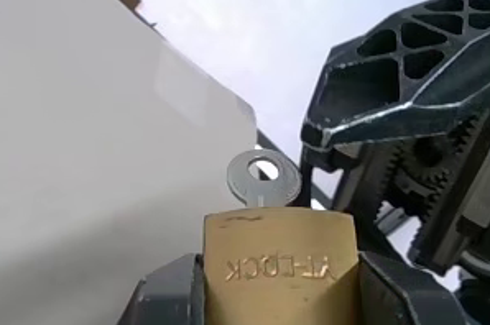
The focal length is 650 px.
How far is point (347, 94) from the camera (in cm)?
11.9
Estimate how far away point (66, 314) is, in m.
0.31
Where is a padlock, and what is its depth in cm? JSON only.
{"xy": [281, 299], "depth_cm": 8.9}
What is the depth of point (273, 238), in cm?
9.8
